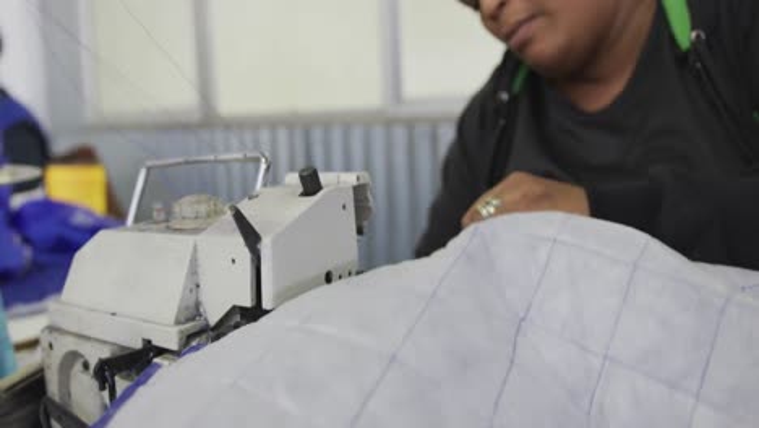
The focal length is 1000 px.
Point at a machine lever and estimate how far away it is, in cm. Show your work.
Location: (124, 367)
Edge pixels: (98, 381), (158, 347)
Size in pixels = √((158 - 98)² + (381 - 347)²) = 69 px
Physical size ≈ 5.8 cm
Distance = focal length × physical size / size in pixels = 1000 × 5.8 / 69 = 84.1 cm
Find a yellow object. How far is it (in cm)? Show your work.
Location: (78, 185)
Edge pixels: (46, 175), (106, 193)
Size in pixels = √((106 - 46)² + (193 - 175)²) = 63 px
Physical size ≈ 12.9 cm
Distance = focal length × physical size / size in pixels = 1000 × 12.9 / 63 = 204.8 cm
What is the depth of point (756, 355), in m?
0.808
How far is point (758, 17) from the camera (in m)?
1.178
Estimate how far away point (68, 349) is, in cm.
90.5
